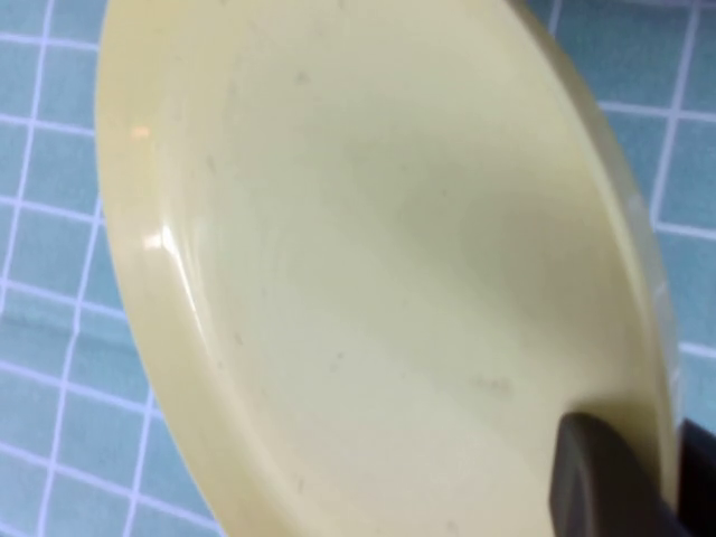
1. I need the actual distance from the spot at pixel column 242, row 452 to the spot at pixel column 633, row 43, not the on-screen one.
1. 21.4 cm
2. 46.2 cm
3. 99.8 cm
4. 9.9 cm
1
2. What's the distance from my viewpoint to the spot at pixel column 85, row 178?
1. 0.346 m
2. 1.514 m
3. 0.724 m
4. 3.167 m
1
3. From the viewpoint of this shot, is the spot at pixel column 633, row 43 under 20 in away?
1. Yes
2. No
1
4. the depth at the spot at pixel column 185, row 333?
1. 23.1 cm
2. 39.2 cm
1
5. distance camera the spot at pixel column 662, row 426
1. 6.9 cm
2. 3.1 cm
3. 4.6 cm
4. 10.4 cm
4
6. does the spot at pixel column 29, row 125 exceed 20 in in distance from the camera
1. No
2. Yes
1
